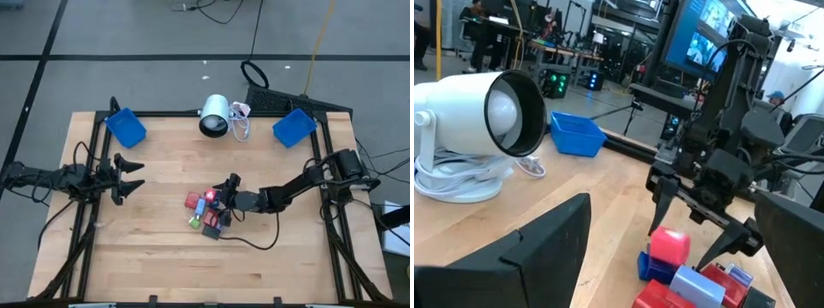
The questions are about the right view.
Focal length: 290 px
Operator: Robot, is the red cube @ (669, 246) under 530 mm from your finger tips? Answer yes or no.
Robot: Yes
